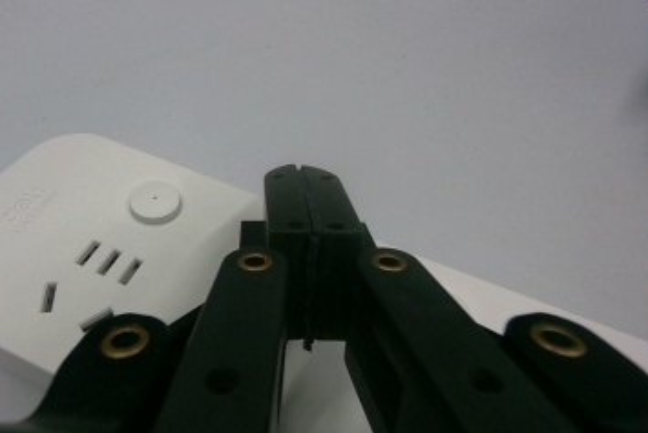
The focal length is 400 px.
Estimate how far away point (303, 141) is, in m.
0.189
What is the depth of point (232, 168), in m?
0.174
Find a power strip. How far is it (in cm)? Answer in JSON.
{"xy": [94, 236], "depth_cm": 10.6}
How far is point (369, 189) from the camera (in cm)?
17.3
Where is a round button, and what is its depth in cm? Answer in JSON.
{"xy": [156, 198], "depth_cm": 11.4}
